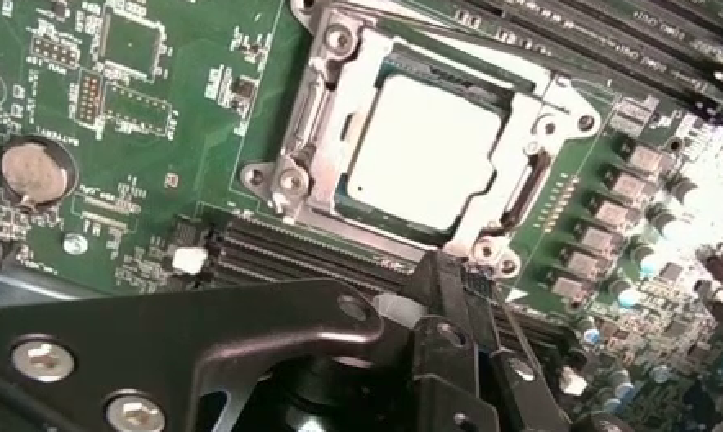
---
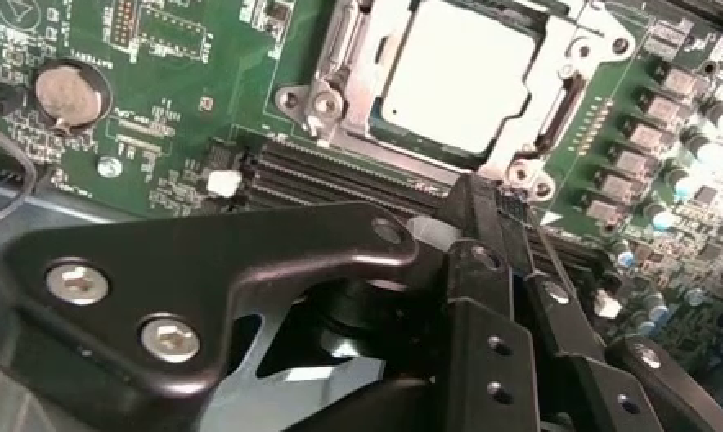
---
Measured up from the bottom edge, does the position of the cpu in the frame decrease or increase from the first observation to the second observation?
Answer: increase
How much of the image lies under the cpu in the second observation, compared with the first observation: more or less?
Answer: more
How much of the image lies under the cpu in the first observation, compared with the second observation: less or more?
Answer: less
